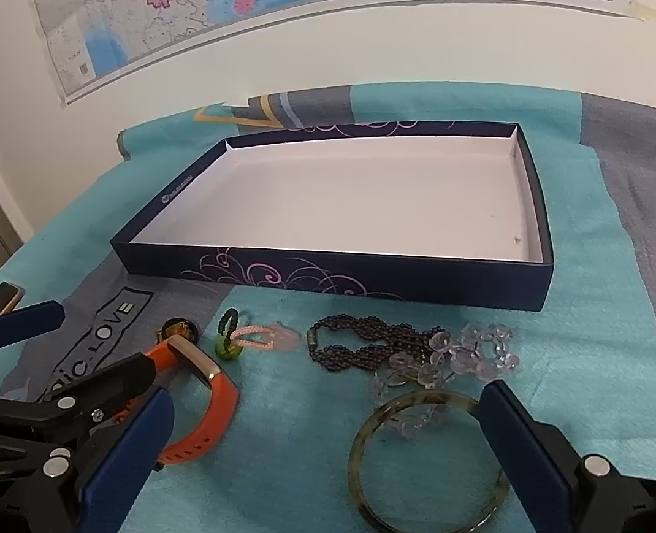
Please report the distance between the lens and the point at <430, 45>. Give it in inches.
13.3in
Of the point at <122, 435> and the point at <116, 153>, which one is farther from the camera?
The point at <116, 153>
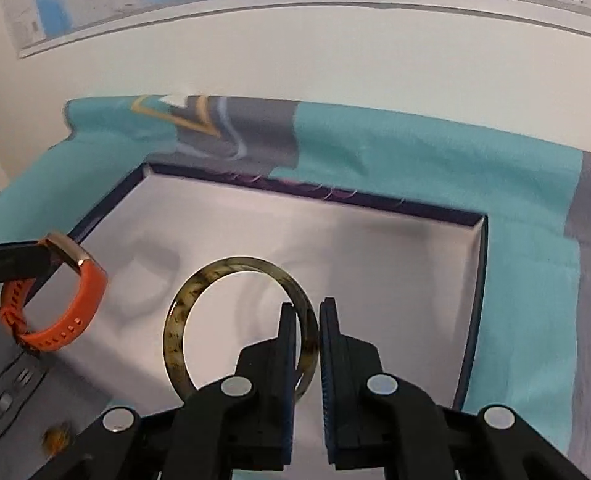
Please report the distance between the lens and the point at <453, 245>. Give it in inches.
9.4in
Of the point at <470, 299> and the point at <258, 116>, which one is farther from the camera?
The point at <258, 116>
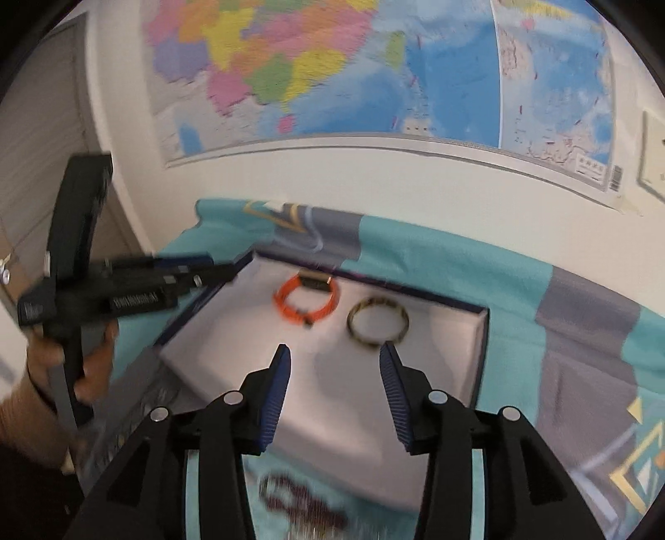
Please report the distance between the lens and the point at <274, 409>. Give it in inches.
3.3in
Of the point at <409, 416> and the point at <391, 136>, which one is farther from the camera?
The point at <391, 136>
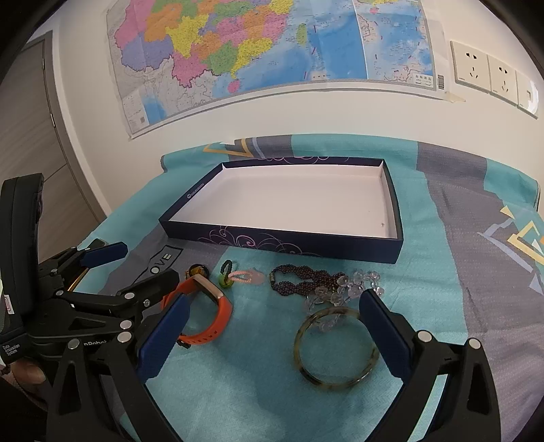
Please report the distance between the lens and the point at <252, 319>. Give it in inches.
6.5in
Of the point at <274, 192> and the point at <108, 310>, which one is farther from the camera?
The point at <274, 192>
